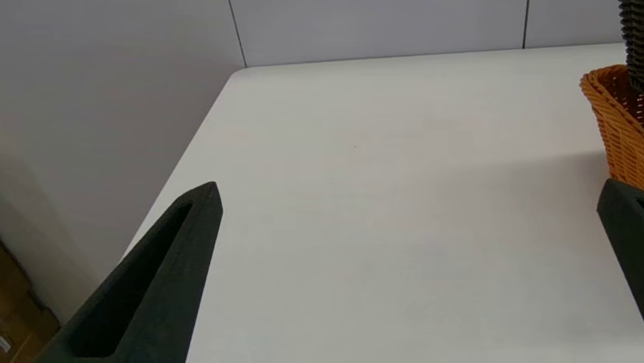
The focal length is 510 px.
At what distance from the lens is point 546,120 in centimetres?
52.9

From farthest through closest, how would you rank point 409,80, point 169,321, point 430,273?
point 409,80
point 430,273
point 169,321

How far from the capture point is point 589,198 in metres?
0.420

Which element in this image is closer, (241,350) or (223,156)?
(241,350)

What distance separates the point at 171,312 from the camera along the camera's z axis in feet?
0.304

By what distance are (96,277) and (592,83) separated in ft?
3.296

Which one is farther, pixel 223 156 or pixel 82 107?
pixel 82 107

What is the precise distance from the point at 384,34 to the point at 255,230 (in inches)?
14.43

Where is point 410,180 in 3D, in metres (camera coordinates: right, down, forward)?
(0.085, -0.001, 0.476)

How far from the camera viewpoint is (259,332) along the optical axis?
0.359 metres

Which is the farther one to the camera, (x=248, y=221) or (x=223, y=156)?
(x=223, y=156)

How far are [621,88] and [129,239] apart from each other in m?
0.869

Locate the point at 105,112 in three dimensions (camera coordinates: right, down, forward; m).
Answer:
(-0.328, -0.104, 0.823)

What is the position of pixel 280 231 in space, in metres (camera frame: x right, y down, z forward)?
(-0.034, 0.044, 0.443)

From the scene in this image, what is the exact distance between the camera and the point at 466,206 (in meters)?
0.435

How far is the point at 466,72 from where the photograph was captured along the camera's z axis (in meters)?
0.641

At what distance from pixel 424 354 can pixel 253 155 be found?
30.1 centimetres

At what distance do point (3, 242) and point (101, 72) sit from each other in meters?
0.526

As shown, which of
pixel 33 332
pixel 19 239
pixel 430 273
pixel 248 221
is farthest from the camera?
pixel 33 332

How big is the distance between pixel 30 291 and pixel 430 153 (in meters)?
1.035

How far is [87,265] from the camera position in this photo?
106.8 cm

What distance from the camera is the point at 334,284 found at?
0.384 metres

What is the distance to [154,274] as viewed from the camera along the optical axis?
97mm
